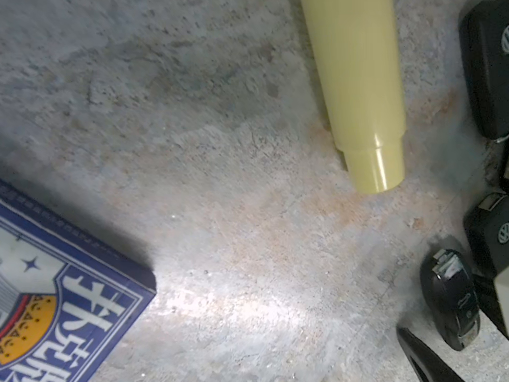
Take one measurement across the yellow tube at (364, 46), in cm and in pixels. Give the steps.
Physical size ≈ 3.1 cm
Opposite edges: (312, 53), (397, 43)
Size in the image = sqrt((397 - 312)^2 + (53 - 43)^2) = 86 px
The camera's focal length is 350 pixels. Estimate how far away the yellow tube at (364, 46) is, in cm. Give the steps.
Depth = focal length * physical size / size in the image = 350 * 3.1 / 86 = 12.6 cm
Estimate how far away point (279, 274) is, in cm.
17.0
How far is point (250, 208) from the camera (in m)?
0.15
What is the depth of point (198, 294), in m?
0.15
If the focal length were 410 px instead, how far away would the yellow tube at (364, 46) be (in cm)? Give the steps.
Depth = focal length * physical size / size in the image = 410 * 3.1 / 86 = 14.8 cm
